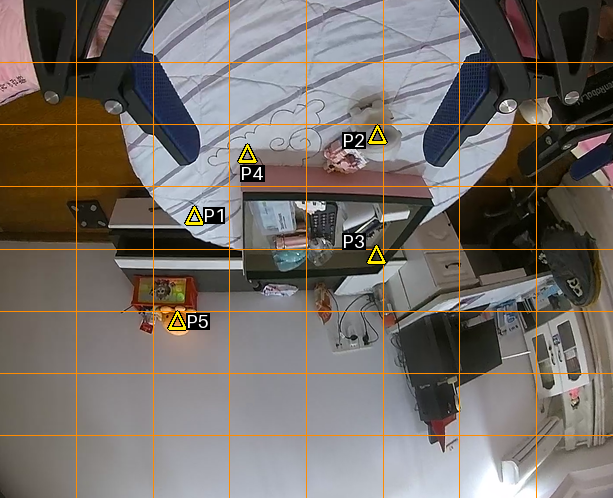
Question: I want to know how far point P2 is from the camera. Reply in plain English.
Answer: Point P2 sits 0.257m from the camera.

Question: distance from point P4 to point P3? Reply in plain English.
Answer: A straight line from point P4 to point P3 would be 0.356m long.

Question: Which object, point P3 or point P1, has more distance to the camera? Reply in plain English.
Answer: Of point P3 and point P1, the one farther from the camera is point P3.

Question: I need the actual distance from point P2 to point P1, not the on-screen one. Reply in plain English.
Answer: Going straight from point P2 to point P1 covers 0.296m.

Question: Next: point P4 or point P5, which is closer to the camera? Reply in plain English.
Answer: Of the two, point P4 and point P5, the one nearest the camera is point P4.

